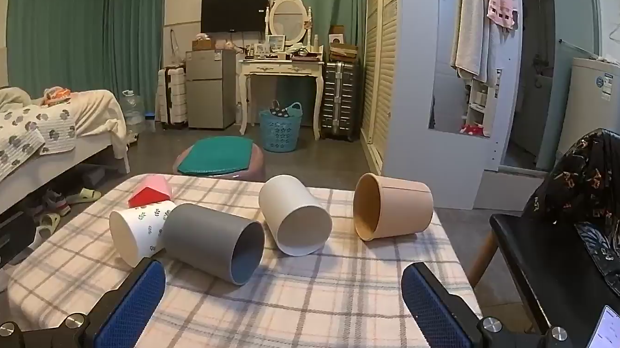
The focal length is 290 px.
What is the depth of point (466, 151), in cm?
128.6
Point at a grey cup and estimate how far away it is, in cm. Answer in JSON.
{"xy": [224, 244], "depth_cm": 26.2}
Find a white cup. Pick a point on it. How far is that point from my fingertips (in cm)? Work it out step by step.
Where the fingertips would meet: at (287, 257), depth ≈ 12.9 cm
White cup: at (298, 222), depth ≈ 31.9 cm
Ahead = object depth - fingertip depth = 31.9 - 12.9 = 19.0 cm
Right of the fingertips ≈ 1.5 cm
Down from the fingertips ≈ 1.2 cm
Straight-line distance = √(ahead² + right² + down²) = √(19.0² + 1.5² + 1.2²) = 19.1 cm
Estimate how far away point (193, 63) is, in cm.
249.8
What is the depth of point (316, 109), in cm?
244.5
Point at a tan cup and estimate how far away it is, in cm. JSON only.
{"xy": [388, 207], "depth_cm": 32.1}
